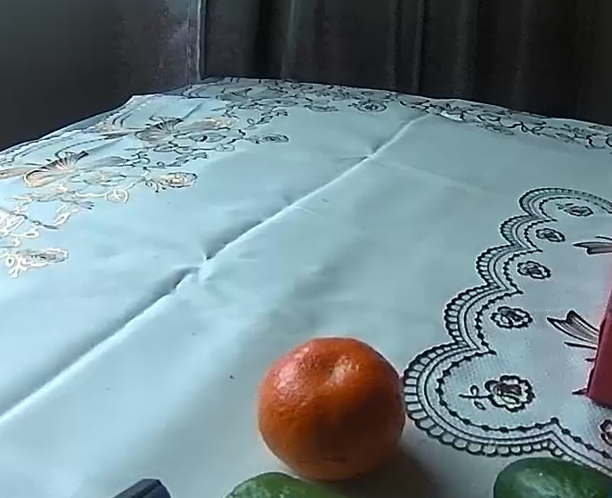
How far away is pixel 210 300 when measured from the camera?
0.289 m

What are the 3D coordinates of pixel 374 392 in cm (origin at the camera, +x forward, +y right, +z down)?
(18.3, 1.9, 4.0)

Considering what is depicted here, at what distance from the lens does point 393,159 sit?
1.540 ft

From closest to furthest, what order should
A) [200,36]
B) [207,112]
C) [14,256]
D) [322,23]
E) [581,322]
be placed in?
[581,322] → [14,256] → [207,112] → [200,36] → [322,23]

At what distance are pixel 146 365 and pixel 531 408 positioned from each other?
5.63 inches

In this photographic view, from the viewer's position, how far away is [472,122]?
1.894 feet

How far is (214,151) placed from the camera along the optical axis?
489 mm

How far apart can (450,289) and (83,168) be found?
29.0 cm

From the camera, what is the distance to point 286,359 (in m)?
0.197

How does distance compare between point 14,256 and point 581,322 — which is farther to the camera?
point 14,256

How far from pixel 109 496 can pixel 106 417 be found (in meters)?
0.039

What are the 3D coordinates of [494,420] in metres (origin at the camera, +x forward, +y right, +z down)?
(0.216, 0.064, 0.058)

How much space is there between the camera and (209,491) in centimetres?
18.6

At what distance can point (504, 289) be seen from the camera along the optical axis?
0.297 metres

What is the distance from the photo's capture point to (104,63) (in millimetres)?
864

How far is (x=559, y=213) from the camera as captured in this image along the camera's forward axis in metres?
0.388

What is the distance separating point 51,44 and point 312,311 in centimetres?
70.7

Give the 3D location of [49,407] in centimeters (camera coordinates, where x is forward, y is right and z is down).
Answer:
(22.2, -9.3, 5.4)

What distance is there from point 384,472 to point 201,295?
0.131 m

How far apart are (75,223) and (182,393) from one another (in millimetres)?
179

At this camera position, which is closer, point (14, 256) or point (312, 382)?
point (312, 382)

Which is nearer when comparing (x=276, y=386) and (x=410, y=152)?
(x=276, y=386)

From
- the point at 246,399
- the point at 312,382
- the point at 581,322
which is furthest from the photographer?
the point at 581,322
